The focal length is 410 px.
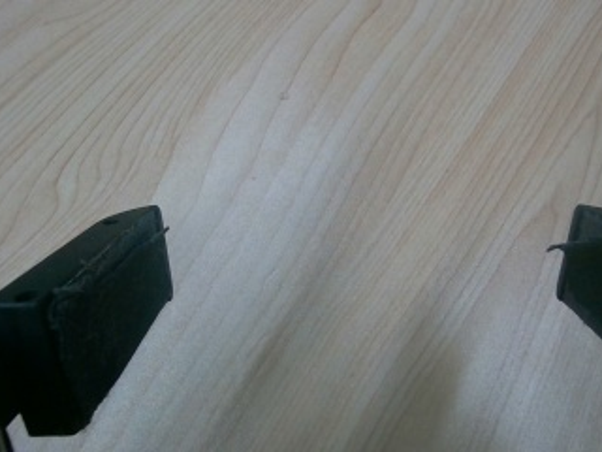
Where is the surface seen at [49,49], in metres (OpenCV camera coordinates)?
(-0.113, -0.079, 0.192)

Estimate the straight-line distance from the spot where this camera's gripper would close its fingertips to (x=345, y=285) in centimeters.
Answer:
3.1

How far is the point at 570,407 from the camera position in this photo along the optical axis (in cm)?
11.4

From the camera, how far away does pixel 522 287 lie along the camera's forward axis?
0.130m

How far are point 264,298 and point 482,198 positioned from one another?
86 millimetres

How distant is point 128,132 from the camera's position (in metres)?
0.169

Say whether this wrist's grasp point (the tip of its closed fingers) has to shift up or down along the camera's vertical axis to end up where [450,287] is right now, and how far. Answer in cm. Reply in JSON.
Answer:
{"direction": "down", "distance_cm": 1.8}

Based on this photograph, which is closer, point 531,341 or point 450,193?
point 531,341

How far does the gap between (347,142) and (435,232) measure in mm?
49

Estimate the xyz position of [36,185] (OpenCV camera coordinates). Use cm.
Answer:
(-9.9, -1.5, 16.1)

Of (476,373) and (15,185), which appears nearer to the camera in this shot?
(476,373)

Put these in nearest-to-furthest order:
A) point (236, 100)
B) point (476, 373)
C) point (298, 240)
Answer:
point (476, 373)
point (298, 240)
point (236, 100)

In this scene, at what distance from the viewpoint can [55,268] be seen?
0.066 metres

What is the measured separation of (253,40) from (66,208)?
0.105 metres

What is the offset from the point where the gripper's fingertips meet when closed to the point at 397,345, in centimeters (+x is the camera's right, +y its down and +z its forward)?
(1.2, 3.5, 1.5)

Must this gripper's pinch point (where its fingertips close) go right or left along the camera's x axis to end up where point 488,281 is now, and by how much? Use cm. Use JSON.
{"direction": "right", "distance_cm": 4.4}

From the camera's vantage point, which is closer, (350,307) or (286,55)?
(350,307)

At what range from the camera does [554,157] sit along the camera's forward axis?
0.150m

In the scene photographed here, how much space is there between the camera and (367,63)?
6.97 inches

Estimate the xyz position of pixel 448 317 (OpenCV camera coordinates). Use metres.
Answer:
(0.048, 0.029, 0.128)

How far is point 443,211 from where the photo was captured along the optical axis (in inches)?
5.67

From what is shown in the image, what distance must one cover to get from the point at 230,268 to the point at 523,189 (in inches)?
4.34

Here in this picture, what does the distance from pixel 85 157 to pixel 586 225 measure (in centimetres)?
16.8

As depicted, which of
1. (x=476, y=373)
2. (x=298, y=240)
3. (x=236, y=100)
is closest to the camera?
(x=476, y=373)

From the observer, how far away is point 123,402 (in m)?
0.126

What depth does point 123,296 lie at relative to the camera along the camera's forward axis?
0.074 metres

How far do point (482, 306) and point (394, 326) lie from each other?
0.030m
